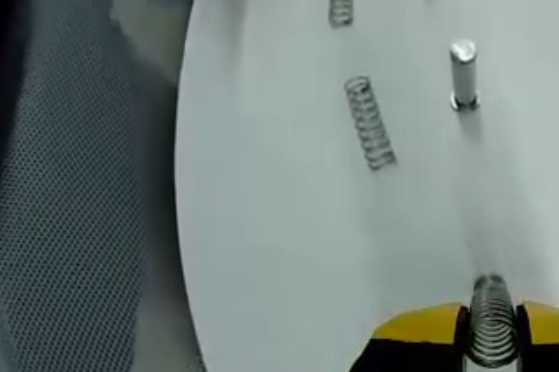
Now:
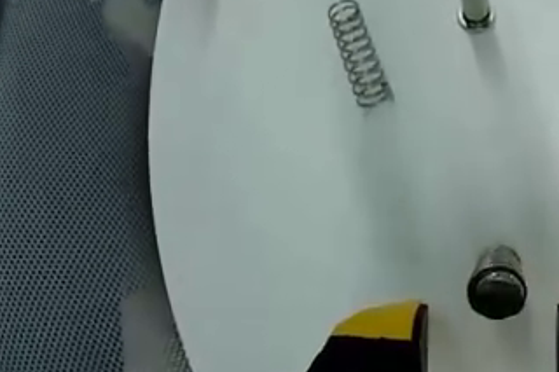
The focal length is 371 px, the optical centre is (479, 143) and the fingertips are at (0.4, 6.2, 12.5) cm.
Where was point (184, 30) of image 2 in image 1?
[209, 71]
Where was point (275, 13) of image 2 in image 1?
[296, 73]
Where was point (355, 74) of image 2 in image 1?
[366, 141]
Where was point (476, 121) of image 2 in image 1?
[463, 186]
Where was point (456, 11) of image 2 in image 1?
[450, 95]
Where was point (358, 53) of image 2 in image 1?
[369, 122]
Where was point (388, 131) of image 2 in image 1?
[391, 190]
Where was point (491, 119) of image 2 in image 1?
[476, 185]
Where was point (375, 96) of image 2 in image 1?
[382, 160]
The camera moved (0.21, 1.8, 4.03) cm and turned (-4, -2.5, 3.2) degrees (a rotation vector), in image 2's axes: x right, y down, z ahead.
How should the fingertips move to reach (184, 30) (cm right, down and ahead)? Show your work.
Match in image 1: (209, 71)
Lens distortion: too large to triangulate
Depth by eye ≈ 17.5 cm
Right of the camera ≈ -19.1 cm
Down from the camera ≈ -7.3 cm
From the fingertips = (right, down, depth) - fingertips = (-19.1, -7.3, 17.5) - (0.4, 6.2, 12.5) = (-19.5, -13.5, 5.0) cm
If I closed now, would that point be between the fingertips? no
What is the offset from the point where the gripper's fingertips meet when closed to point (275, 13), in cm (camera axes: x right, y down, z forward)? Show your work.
Match in image 1: (296, 73)
Lens distortion: too large to triangulate
Depth by eye ≈ 17.0 cm
Right of the camera ≈ -11.1 cm
Down from the camera ≈ -7.1 cm
From the fingertips = (right, down, depth) - fingertips = (-11.1, -7.1, 17.0) - (0.4, 6.2, 12.5) = (-11.5, -13.3, 4.5) cm
If I closed now, would that point be between the fingertips? no
